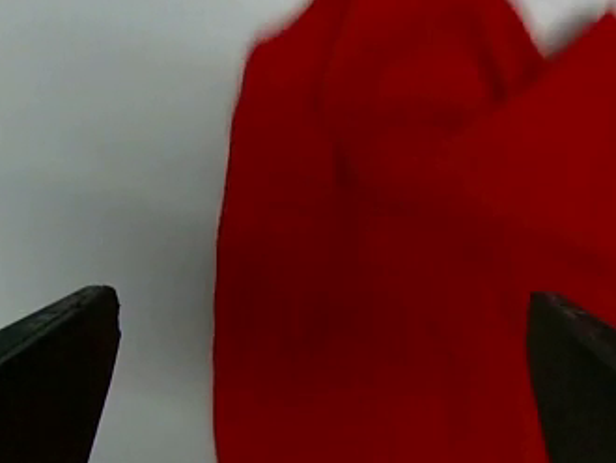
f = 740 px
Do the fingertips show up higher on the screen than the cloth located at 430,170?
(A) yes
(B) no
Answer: B
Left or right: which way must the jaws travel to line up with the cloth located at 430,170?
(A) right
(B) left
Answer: A
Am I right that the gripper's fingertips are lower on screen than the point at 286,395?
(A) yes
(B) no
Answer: B
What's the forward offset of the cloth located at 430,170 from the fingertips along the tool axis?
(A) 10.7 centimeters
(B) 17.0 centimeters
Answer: A
